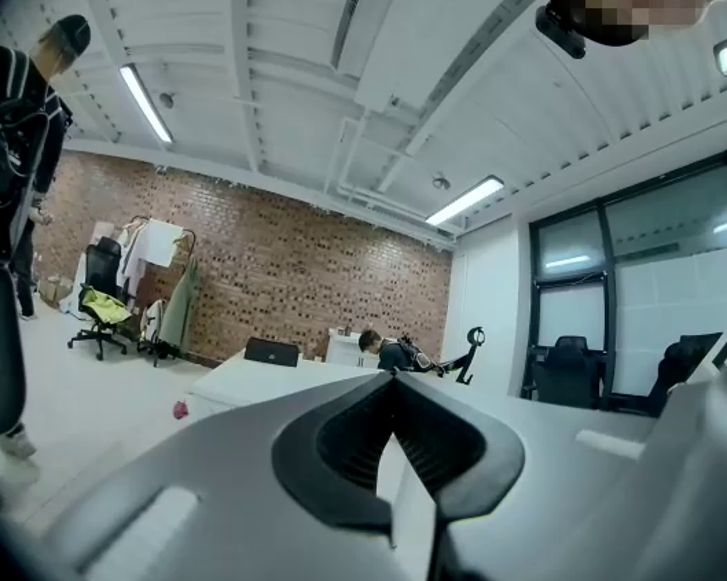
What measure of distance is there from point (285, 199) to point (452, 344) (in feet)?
10.698

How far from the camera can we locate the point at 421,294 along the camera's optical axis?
124.93 inches

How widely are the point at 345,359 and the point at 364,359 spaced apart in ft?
0.736

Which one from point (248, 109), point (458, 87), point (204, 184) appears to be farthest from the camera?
point (204, 184)

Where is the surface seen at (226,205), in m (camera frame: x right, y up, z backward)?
(-1.909, 1.122, -2.475)

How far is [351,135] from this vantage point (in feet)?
6.210

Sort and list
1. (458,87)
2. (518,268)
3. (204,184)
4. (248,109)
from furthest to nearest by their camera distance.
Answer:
1. (204,184)
2. (518,268)
3. (248,109)
4. (458,87)

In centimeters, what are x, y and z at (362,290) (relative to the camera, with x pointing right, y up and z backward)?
(-2.1, 0.0, -291.1)

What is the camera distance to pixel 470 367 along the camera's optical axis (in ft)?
8.232

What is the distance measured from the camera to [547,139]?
1.185 metres

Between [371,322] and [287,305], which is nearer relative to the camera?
[287,305]

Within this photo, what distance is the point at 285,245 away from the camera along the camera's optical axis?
2.672 metres

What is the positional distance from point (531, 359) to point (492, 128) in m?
2.547

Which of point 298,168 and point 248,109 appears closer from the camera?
point 248,109

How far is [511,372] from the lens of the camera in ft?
6.231

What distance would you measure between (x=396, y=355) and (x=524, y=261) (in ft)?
6.324

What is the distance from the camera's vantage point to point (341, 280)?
284.2 centimetres

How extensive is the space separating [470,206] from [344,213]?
1892mm

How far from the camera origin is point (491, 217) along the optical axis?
8.136 feet

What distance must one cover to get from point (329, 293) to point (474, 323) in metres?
2.043

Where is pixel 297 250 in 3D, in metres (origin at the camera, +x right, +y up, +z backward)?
(-0.888, 0.524, -2.708)

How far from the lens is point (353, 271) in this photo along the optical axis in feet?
9.522

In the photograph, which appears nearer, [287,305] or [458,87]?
[458,87]
